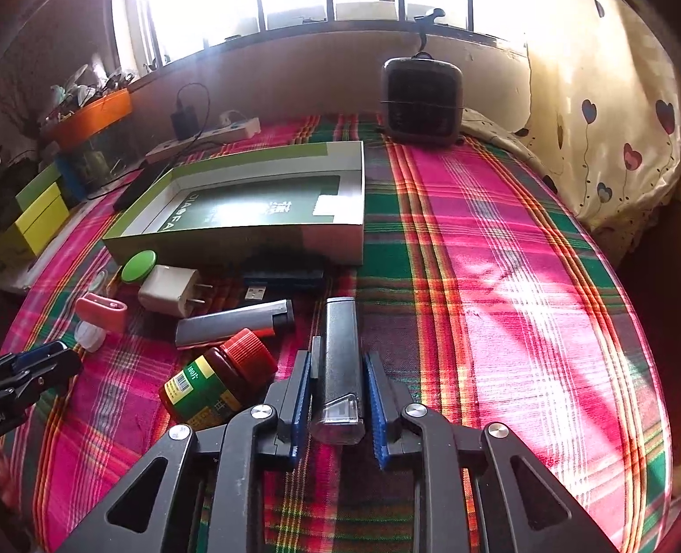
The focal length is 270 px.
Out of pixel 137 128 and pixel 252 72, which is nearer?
pixel 252 72

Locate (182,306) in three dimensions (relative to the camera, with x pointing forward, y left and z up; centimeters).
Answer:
(15.4, 10.2, -1.9)

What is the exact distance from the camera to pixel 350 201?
0.240 m

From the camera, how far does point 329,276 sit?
0.181 m

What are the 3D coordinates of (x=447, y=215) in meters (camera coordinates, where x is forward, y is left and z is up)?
(0.225, -0.094, 0.055)

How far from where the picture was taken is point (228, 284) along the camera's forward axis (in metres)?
0.182

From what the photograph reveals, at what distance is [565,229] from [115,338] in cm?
42.3

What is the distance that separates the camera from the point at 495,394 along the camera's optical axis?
0.116 metres

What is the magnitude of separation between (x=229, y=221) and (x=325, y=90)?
411 mm

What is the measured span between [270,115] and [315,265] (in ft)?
1.647

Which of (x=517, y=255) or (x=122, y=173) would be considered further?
(x=122, y=173)

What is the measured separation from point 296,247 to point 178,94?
60.8 centimetres

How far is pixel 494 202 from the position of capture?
240 millimetres

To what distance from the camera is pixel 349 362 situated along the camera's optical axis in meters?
0.107

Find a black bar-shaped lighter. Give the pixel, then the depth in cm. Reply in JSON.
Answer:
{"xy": [340, 356], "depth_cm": 10.9}

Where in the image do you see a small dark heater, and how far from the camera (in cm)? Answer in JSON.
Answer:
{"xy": [421, 102], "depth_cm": 30.9}

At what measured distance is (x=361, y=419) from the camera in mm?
88

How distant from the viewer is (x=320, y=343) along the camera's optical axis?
0.119 meters

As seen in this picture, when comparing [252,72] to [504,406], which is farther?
[252,72]
